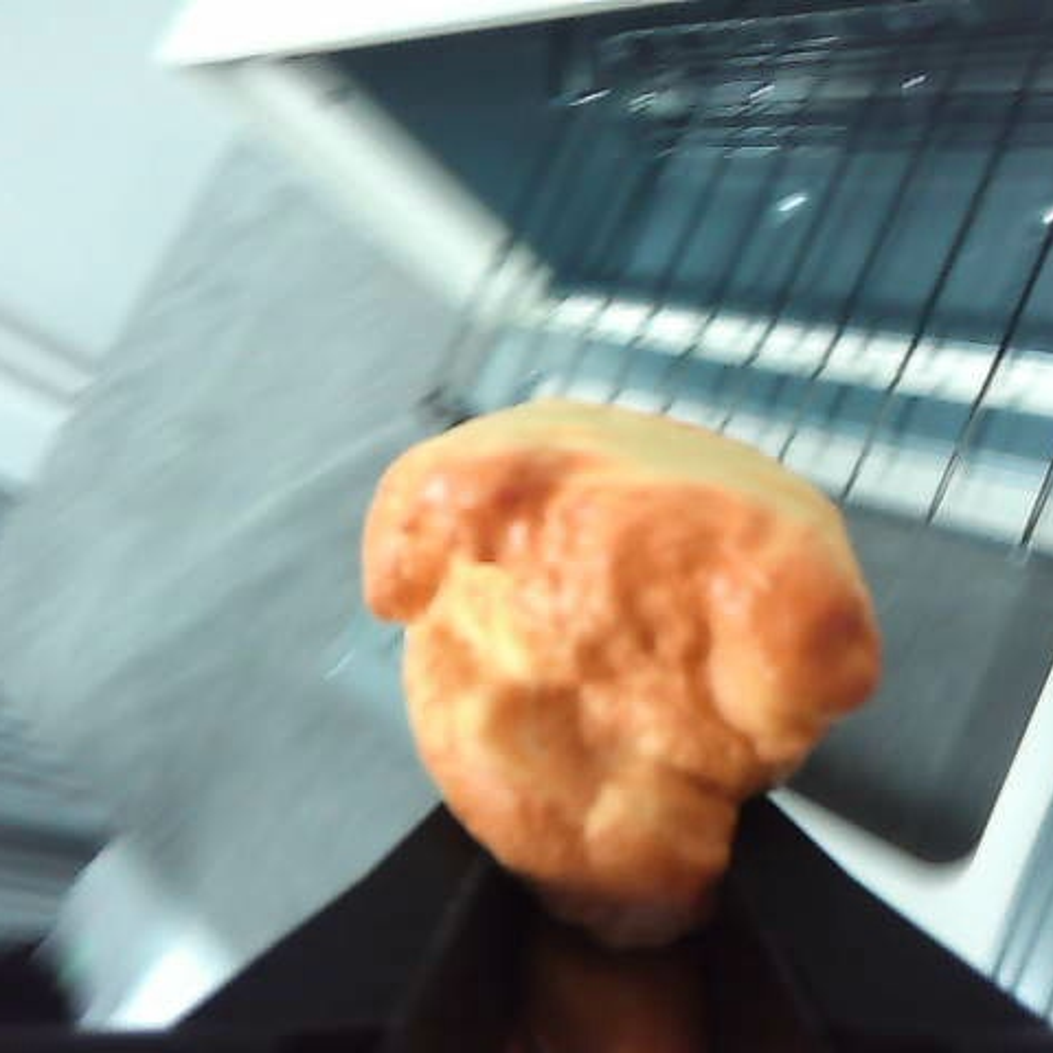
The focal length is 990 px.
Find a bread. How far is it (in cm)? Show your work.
Position in the image: (615, 650)
Edges: (391, 470), (784, 776)
Apparent span = √((784 - 391)² + (776 - 470)²) = 498 px
Physical span ≈ 4.4 cm
Distance from the camera = focal length · physical span / apparent span = 990 · 4.4 / 498 = 8.7 cm
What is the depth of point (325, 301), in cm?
61.4
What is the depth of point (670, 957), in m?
0.09
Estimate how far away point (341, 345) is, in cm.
58.3
